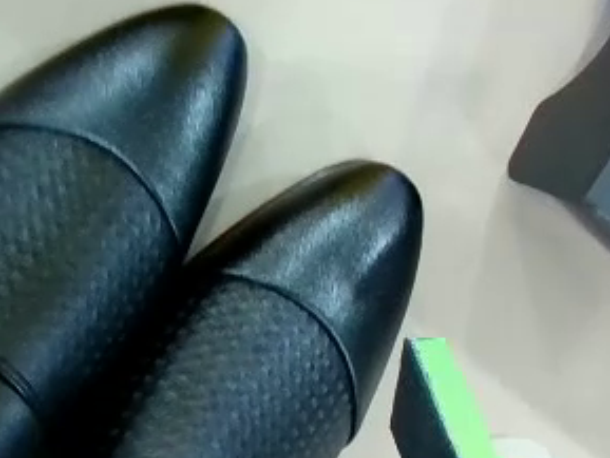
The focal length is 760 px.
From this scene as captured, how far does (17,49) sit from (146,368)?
4.87 inches

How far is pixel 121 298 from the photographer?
0.206 meters

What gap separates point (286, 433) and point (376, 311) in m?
0.053

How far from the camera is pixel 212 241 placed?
25.3cm

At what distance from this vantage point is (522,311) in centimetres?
31.2

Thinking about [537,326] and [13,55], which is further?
[537,326]

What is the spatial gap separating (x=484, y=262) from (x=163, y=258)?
0.143 metres

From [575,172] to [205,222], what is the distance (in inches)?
5.34

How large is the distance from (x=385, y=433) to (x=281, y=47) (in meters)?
0.152

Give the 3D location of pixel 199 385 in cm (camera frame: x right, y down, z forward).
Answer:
(-2.8, 4.3, 20.6)

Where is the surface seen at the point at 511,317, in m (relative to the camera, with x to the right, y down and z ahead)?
(0.086, 0.037, 0.310)

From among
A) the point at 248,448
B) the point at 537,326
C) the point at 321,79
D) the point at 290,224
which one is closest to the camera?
the point at 248,448

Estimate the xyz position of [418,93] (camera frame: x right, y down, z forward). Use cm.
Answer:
(4.6, -5.3, 29.9)

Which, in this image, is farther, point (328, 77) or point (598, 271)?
point (598, 271)

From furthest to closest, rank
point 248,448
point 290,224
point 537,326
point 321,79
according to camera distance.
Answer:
1. point 537,326
2. point 321,79
3. point 290,224
4. point 248,448

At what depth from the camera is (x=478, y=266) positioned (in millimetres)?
305

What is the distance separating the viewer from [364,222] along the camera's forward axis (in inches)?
9.71

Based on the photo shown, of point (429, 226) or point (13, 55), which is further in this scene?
point (429, 226)

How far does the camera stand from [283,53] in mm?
281

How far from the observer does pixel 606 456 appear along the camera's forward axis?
1.069ft

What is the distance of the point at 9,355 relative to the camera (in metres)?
0.179

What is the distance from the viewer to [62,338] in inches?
7.49
